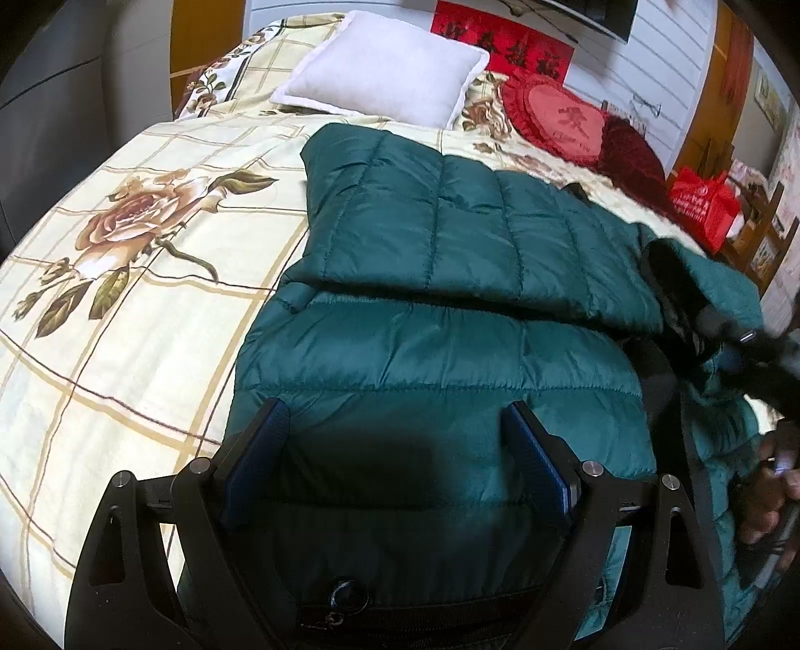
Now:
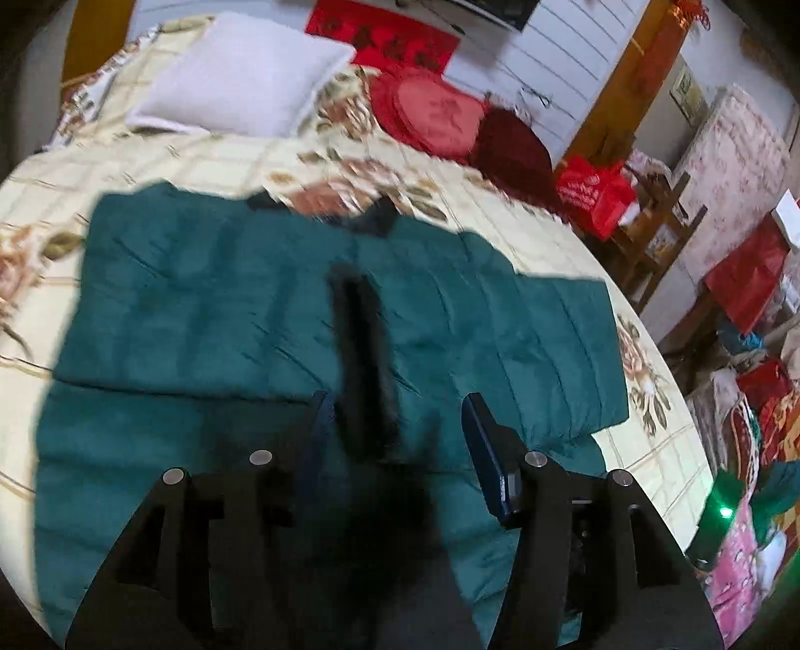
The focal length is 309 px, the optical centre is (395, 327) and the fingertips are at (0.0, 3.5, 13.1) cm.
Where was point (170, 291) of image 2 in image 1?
[459, 210]
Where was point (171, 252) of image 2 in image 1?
[445, 179]
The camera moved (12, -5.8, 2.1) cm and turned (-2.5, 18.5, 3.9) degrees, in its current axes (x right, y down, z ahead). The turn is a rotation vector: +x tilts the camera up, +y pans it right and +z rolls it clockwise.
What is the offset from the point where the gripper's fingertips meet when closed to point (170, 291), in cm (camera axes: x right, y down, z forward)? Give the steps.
Match in image 1: (459, 210)
Lens distortion: too large to triangulate
Estimated depth ~ 15.5 cm
Right of the camera ~ -14.1 cm
Down from the camera ~ -2.3 cm
Offset = (right, down, depth) - fingertips = (-14.1, -2.3, 15.5) - (0.0, 3.5, 13.1) = (-14.1, -5.8, 2.4) cm
Between the fingers? no
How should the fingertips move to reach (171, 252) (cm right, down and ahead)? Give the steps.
Match in image 1: (445, 179)
Lens distortion: too large to triangulate
Estimated depth ~ 16.7 cm
Right of the camera ~ -15.5 cm
Down from the camera ~ -5.2 cm
Offset = (right, down, depth) - fingertips = (-15.5, -5.2, 16.7) - (0.0, 3.5, 13.1) = (-15.5, -8.7, 3.6) cm
Between the fingers? no
